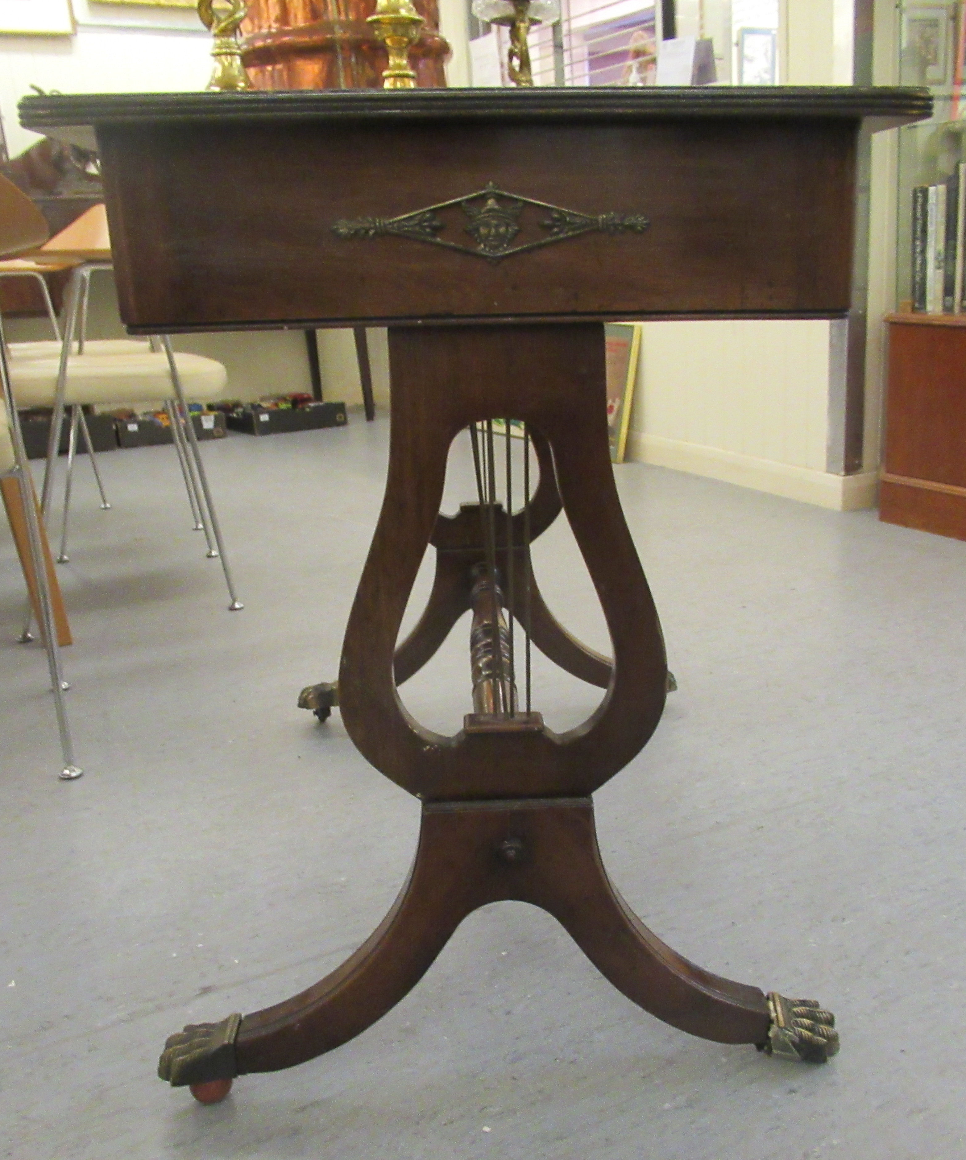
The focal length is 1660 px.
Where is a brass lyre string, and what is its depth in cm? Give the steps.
Pixel: (492, 565)
Edges: (488, 419), (499, 709)
Size in the image = √((499 - 488)² + (709 - 419)²) = 290 px
Actual size ≈ 22.7 cm
Distance = focal length × actual size / size in the image = 1660 × 22.7 / 290 = 129.9 cm
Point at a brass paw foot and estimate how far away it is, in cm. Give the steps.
Pixel: (201, 1053)
Edges: (159, 1075), (240, 1024)
Size in the image = √((240 - 159)² + (1075 - 1024)²) = 96 px
Actual size ≈ 7.3 cm
Distance = focal length × actual size / size in the image = 1660 × 7.3 / 96 = 126.2 cm
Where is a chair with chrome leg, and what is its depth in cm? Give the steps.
Pixel: (115, 383)
Edges: (42, 247), (237, 609)
Size in the image = √((237 - 42)² + (609 - 247)²) = 411 px
Actual size ≈ 60.2 cm
Distance = focal length × actual size / size in the image = 1660 × 60.2 / 411 = 243.1 cm
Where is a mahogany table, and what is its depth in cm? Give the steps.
Pixel: (474, 353)
Edges: (474, 95), (502, 896)
Size in the image = √((502 - 474)² + (896 - 95)²) = 801 px
Actual size ≈ 55.3 cm
Distance = focal length × actual size / size in the image = 1660 × 55.3 / 801 = 114.6 cm
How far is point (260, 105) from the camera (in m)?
1.081
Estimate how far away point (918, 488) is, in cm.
277.8
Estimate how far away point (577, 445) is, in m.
1.202
